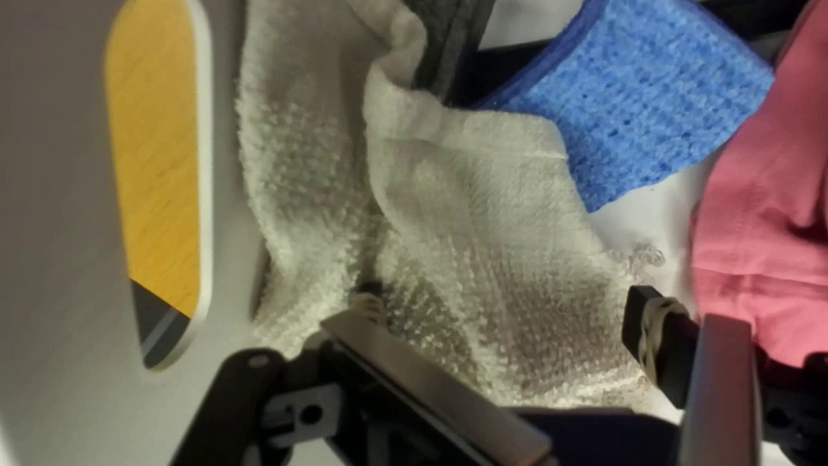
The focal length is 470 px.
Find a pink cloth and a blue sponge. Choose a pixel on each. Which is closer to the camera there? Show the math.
Pink cloth: at (763, 246), depth ≈ 18.2 cm
Blue sponge: at (640, 98), depth ≈ 15.4 cm
Comparison: 15.4 < 18.2
Answer: blue sponge
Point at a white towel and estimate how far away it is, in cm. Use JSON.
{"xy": [466, 213], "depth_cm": 16.0}
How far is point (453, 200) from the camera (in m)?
0.158
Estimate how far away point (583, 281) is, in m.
0.167
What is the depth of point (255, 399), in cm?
9.1
